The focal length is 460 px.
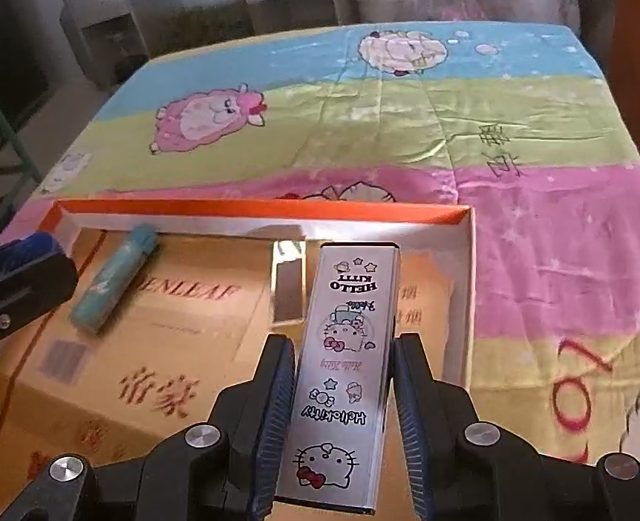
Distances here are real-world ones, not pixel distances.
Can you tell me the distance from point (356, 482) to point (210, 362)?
144mm

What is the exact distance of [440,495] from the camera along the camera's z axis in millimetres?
66

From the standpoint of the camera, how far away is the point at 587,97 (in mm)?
317

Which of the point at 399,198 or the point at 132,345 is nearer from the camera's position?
the point at 132,345

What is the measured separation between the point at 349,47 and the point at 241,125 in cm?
15.2

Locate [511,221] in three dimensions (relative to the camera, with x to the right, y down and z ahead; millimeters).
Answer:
(112, -22, 253)

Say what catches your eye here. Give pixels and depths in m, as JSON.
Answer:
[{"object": "gold rectangular lighter", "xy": [290, 288], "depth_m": 0.229}, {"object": "white cartoon-cat printed slim box", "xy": [347, 374], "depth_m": 0.116}, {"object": "light-blue lighter", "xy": [115, 284], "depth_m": 0.267}]

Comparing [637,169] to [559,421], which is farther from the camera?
[637,169]

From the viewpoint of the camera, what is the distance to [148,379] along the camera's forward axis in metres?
0.227

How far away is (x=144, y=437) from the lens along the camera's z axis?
0.205m

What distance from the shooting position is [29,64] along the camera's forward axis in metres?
2.154

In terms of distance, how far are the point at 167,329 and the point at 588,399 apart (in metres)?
0.221

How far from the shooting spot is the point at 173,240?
0.297m

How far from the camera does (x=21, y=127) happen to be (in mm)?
2150

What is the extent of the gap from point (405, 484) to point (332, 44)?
422mm

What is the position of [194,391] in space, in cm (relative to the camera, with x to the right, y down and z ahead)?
(-6.3, 6.6, 21.8)

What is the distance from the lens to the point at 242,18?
1.622 metres

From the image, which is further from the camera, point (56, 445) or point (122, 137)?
point (122, 137)
